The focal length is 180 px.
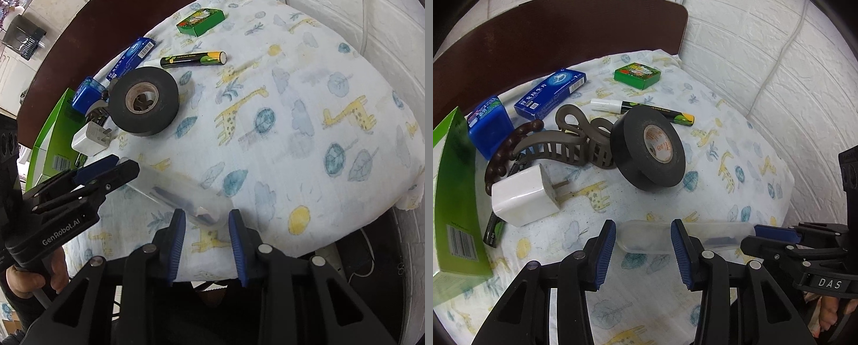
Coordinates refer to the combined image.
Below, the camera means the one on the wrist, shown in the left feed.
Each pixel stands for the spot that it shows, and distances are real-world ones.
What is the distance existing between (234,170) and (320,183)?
0.216 feet

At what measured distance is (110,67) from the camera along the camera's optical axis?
0.295 meters

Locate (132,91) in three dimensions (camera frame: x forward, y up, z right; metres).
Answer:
(0.160, 0.084, -0.083)

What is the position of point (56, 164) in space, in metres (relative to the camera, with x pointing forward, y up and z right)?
(0.207, 0.012, -0.251)

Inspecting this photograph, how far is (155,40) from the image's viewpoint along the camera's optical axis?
271 millimetres

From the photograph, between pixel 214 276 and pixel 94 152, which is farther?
pixel 94 152

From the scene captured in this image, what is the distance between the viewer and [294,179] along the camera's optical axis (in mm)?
116

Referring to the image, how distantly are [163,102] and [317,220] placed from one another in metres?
0.167

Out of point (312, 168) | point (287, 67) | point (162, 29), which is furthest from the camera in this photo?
point (162, 29)

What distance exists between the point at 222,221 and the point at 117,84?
6.76 inches

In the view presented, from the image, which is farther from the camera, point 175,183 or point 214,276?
point 175,183

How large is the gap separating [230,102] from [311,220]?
119 millimetres

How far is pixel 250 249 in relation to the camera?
7.9 centimetres

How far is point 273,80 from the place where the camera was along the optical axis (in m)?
0.142

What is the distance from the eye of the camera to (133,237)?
0.522ft

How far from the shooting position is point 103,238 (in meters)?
0.177

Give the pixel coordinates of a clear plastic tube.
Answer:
[178, 192]

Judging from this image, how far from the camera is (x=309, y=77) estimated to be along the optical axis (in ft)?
0.421
